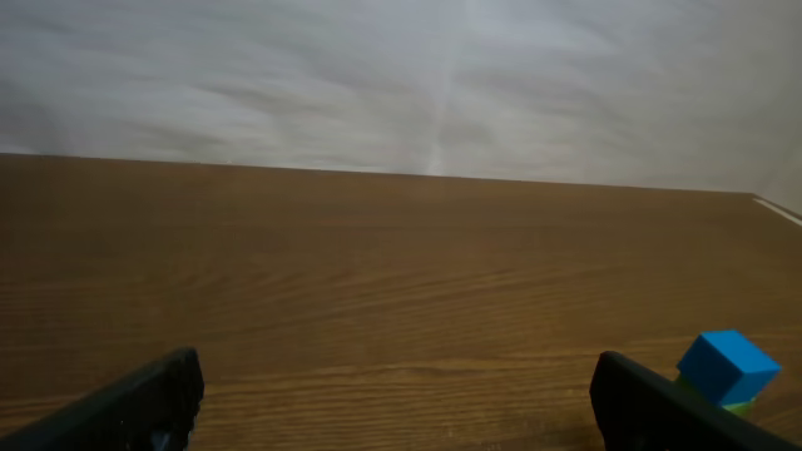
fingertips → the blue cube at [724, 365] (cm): 23.2
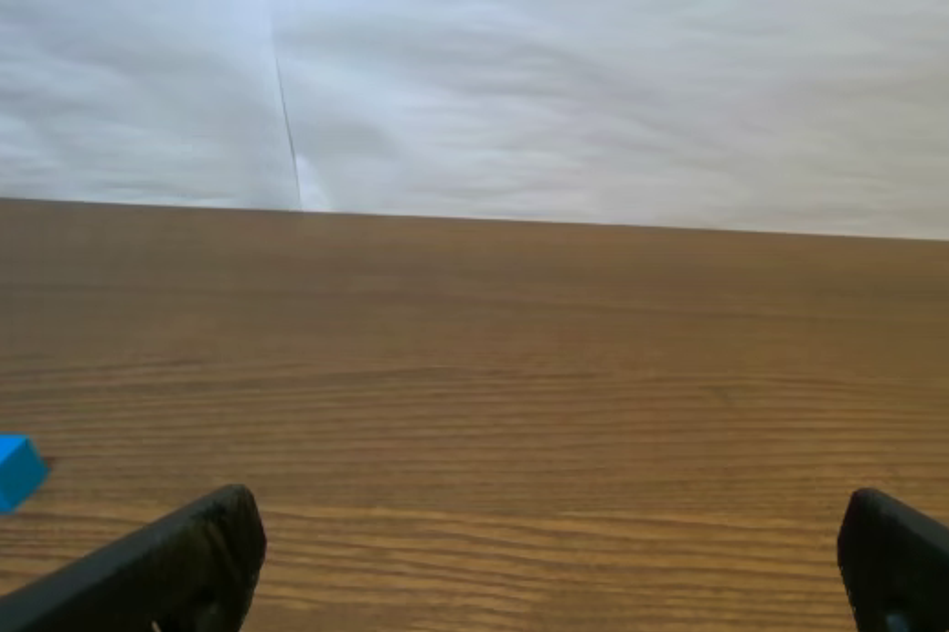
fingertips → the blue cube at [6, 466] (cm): 32.9
